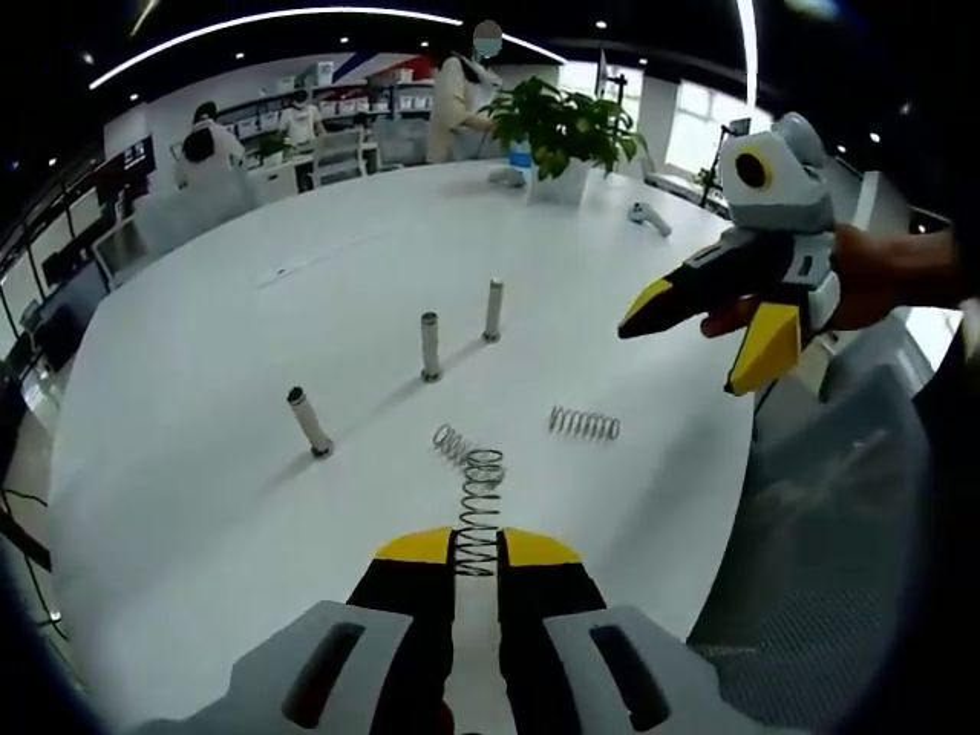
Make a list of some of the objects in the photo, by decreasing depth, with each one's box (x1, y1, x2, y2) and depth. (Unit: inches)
office chair: [312, 129, 366, 188]; 84.1 in
green potted plant: [257, 132, 288, 165]; 81.7 in
office chair: [374, 119, 421, 172]; 76.1 in
green potted plant: [485, 77, 646, 204]; 21.8 in
silver metal cylinder: [482, 279, 504, 343]; 11.5 in
silver metal cylinder: [421, 312, 441, 383]; 8.5 in
silver metal cylinder: [288, 386, 334, 458]; 7.6 in

